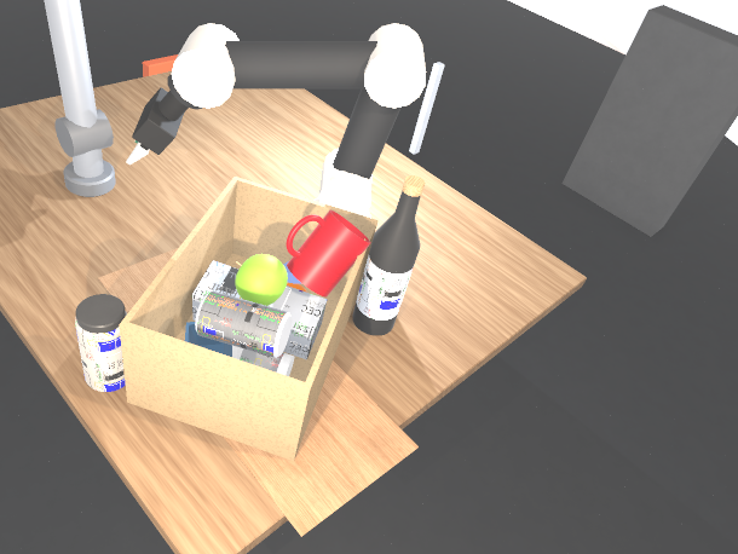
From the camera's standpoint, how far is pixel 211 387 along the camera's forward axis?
0.819m

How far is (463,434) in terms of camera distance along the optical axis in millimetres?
1948

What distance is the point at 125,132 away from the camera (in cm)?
139.8

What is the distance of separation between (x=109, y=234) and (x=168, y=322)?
1.031 feet

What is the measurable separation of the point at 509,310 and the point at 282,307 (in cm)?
47.8

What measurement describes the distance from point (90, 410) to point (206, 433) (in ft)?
0.558

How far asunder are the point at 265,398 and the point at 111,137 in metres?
0.666

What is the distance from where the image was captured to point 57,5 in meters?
0.992

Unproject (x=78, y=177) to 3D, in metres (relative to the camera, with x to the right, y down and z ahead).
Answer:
(-0.572, -0.196, 1.193)

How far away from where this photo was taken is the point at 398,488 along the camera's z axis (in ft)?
5.797

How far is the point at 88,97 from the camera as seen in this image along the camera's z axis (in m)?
1.105

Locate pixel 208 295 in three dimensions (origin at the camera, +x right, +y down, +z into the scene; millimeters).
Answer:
(-222, 26, 852)

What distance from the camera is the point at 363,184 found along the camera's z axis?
3.823ft

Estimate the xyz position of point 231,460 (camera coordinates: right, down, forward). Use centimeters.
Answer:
(-19.3, 25.8, 86.4)

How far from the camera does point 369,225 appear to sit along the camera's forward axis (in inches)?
41.51

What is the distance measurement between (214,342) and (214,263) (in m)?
0.131

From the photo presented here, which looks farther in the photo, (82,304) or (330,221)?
(330,221)

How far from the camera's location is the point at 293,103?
64.82 inches

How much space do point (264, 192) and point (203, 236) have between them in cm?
14.4
